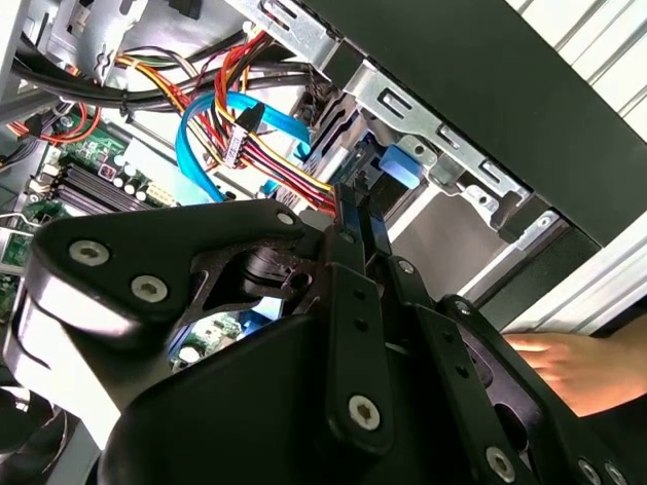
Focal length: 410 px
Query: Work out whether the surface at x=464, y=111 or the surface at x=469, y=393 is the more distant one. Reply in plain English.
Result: The surface at x=464, y=111 is the more distant one.
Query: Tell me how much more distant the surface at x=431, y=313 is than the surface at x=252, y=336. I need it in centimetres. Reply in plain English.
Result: Approximately 2.1 cm.
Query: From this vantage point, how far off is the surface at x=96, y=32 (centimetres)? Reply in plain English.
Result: Estimated at 21.8 cm.
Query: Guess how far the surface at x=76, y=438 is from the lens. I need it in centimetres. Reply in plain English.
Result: Its depth is about 34.3 cm.
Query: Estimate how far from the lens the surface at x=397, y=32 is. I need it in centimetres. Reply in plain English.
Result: About 12.2 cm.
